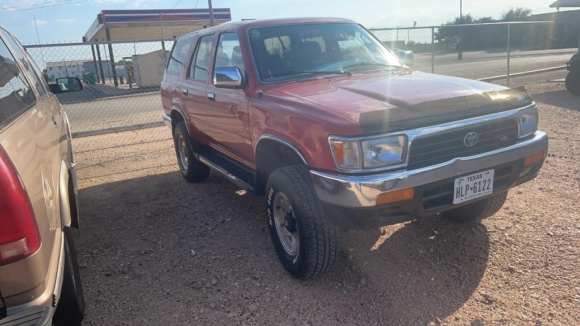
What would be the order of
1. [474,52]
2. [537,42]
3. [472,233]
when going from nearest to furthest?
1. [472,233]
2. [537,42]
3. [474,52]

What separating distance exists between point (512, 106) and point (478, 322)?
4.89ft

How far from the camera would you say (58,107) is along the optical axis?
4.54m

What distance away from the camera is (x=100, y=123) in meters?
11.6

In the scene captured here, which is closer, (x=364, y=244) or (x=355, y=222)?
(x=355, y=222)

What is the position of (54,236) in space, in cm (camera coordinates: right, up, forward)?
(-113, -36, 222)

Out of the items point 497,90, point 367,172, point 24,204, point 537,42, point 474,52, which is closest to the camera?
point 24,204

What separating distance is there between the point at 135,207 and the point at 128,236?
0.87m

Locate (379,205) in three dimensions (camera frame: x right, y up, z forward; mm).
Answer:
(533, -252, 2760)

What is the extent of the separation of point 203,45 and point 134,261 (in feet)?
7.97

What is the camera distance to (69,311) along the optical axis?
2586mm

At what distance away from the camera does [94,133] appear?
8422 mm

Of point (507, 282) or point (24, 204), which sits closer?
point (24, 204)

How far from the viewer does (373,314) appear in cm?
294

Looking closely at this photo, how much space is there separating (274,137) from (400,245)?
1.41m

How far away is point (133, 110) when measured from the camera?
13.8 meters

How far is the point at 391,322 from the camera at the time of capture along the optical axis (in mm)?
2854

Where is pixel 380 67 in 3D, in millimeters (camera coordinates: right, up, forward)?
(833, 880, 4262)

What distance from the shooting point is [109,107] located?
49.7 feet

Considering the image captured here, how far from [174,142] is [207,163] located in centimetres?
124

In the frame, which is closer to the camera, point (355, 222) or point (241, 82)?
point (355, 222)

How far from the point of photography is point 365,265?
3531 mm

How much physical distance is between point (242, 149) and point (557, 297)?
8.63 feet
